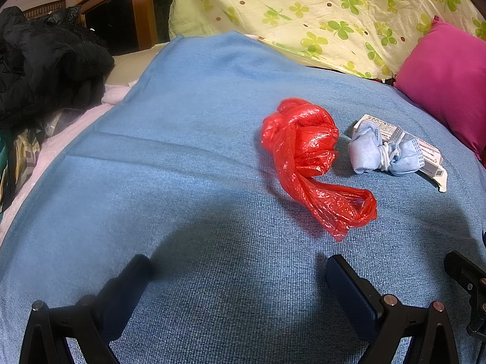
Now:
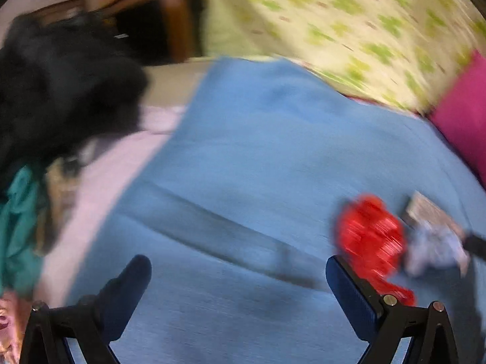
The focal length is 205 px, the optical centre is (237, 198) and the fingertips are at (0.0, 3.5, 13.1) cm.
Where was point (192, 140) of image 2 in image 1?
[140, 99]
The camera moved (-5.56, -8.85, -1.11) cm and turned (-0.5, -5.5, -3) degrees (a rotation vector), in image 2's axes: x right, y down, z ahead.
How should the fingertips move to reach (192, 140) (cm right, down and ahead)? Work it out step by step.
Match in image 1: (140, 99)
Lens distortion: too large to triangulate
Depth by eye ≈ 32.5 cm
Right of the camera ≈ -7.5 cm
Down from the camera ≈ -9.7 cm
Offset = (right, down, depth) - fingertips = (-7.5, -9.7, 32.5) - (0.0, 3.5, 13.1) = (-7.5, -13.2, 19.4) cm
Between the fingers? no
